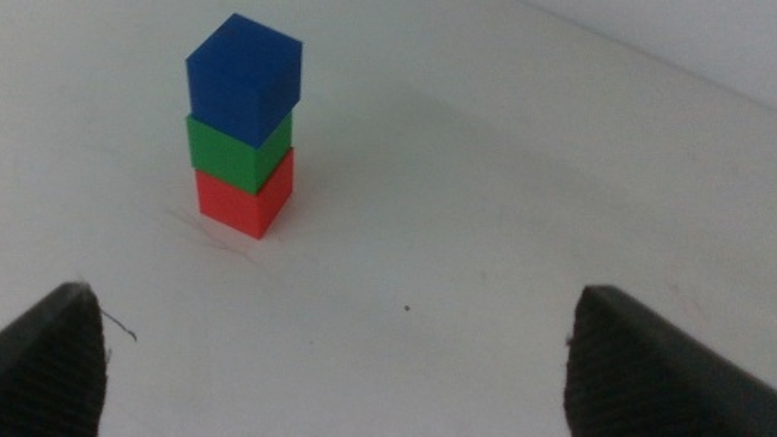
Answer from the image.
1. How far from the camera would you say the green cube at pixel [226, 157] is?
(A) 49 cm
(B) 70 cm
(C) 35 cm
(A)
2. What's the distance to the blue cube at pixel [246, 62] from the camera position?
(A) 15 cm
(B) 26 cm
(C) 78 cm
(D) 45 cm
(D)
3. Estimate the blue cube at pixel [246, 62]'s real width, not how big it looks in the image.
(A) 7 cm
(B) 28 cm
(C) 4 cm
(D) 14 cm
(A)
